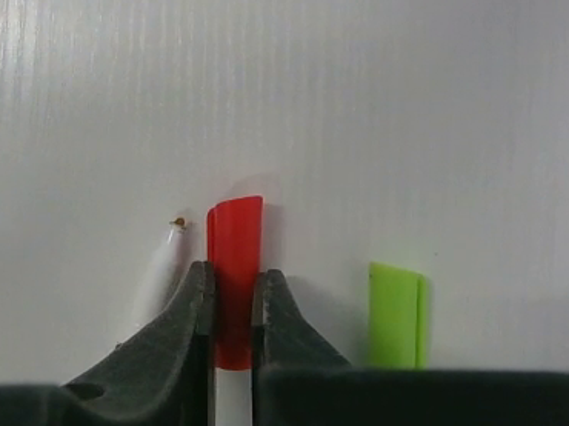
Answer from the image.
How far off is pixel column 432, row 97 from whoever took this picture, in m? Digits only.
0.151
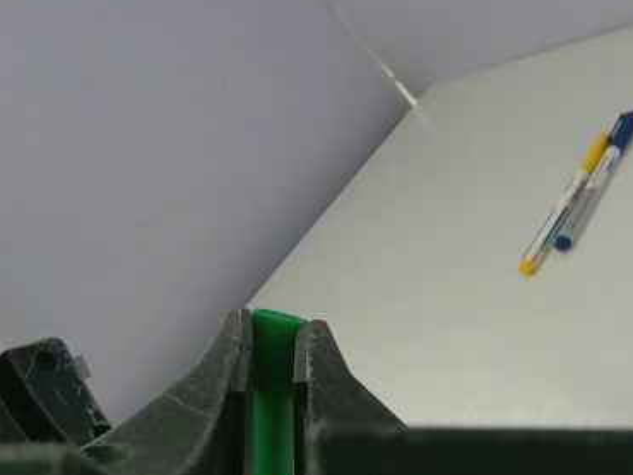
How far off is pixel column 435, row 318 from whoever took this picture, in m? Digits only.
0.514
